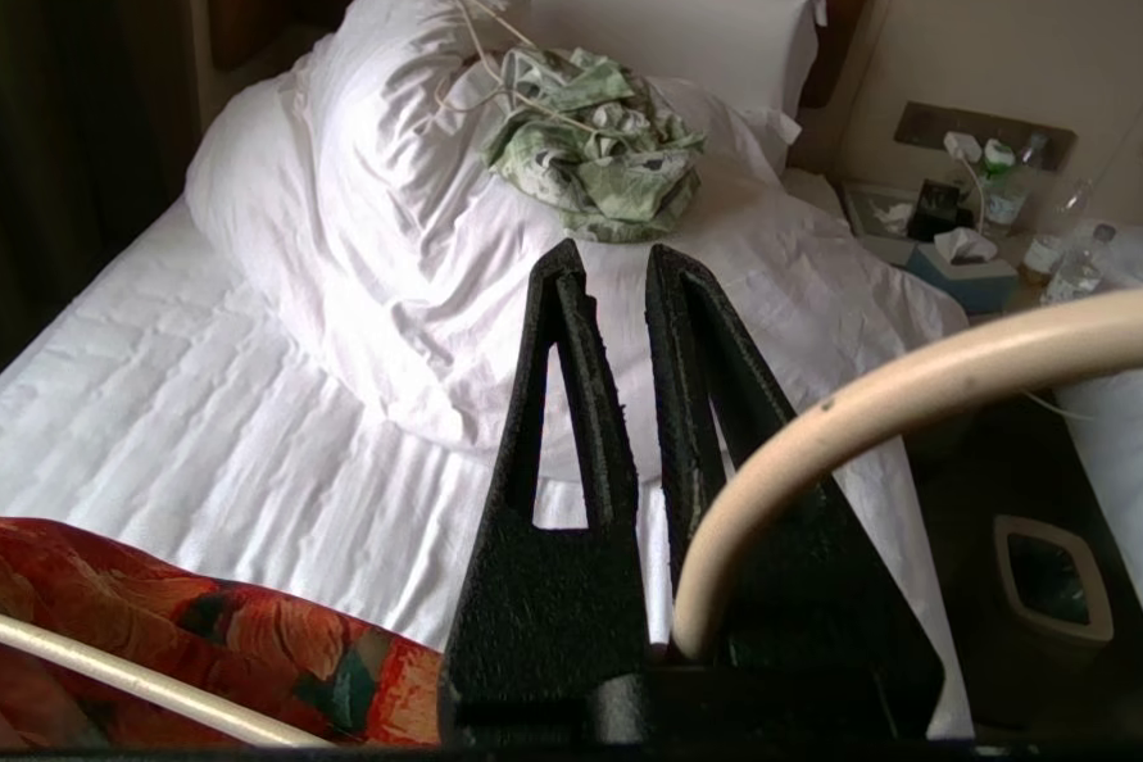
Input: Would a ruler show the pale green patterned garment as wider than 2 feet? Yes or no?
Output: No
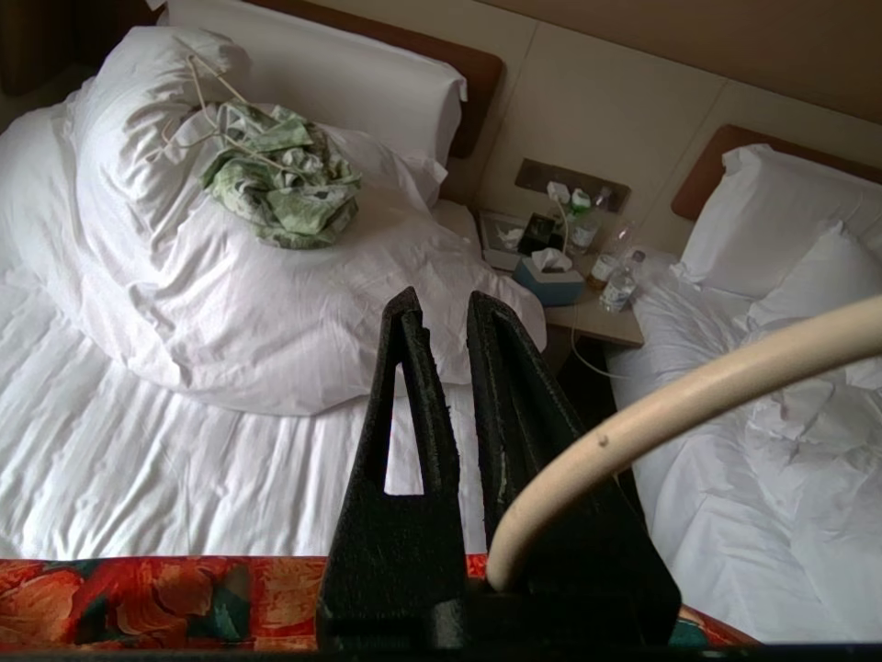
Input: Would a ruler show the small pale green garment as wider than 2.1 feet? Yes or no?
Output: No
